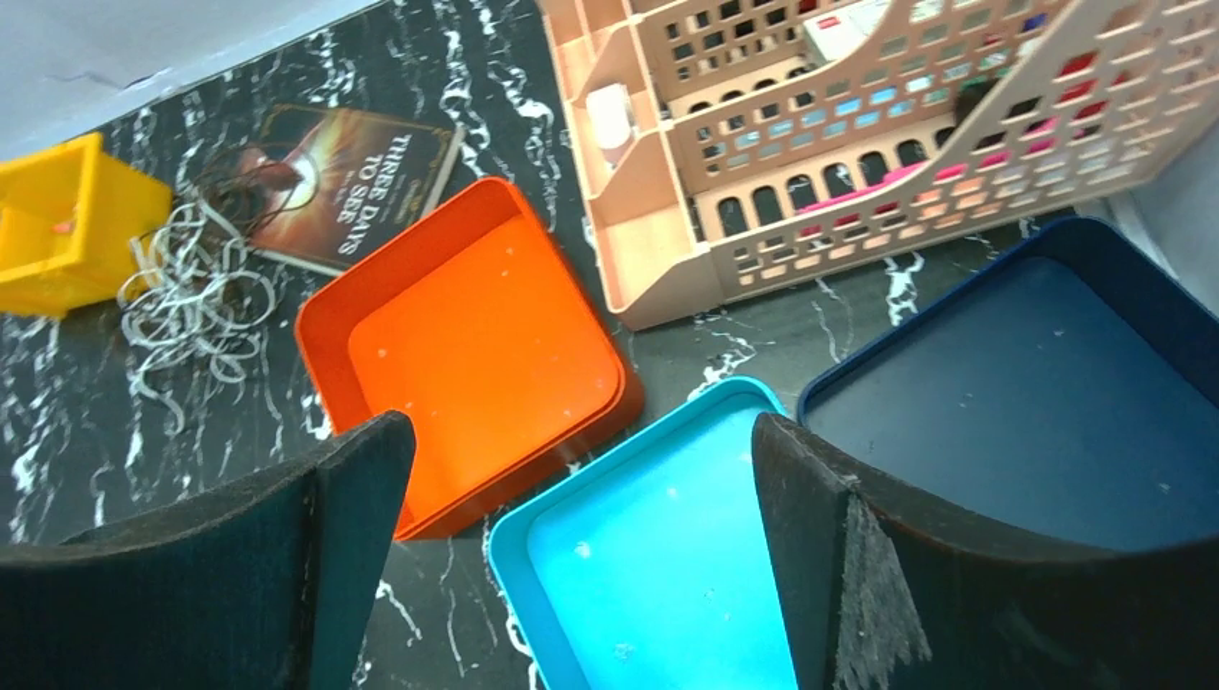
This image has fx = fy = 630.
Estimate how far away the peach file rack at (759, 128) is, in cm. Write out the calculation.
Real size ~ 34.2 cm
Edges: (577, 164), (1166, 164)
Size in the image = 1166 - 577 = 589 px
Distance from the camera = focal length * real size / size in the image = 630 * 34.2 / 589 = 36.6 cm
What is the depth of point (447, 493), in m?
0.427
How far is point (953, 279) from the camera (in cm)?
37.5
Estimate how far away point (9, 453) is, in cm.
56.0
